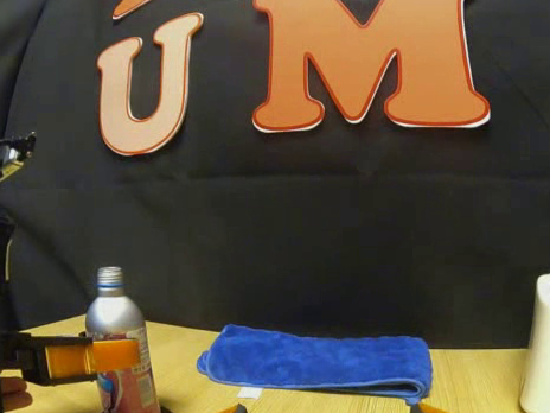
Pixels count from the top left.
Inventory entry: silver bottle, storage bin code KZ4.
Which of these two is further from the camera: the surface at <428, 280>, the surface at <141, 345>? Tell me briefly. The surface at <428, 280> is deeper.
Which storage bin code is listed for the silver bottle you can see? The storage bin code listed for the silver bottle is KZ4.
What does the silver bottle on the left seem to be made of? It seems to be made of metal, probably aluminium.
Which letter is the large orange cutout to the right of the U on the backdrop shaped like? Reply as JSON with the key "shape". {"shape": "letter M"}
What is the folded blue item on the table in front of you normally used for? It looks like a towel or cloth, normally used for wiping or drying things.
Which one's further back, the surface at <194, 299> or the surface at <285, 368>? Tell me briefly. The surface at <194, 299> is further away.
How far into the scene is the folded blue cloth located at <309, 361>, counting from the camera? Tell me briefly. I'd estimate 48.2 cm.
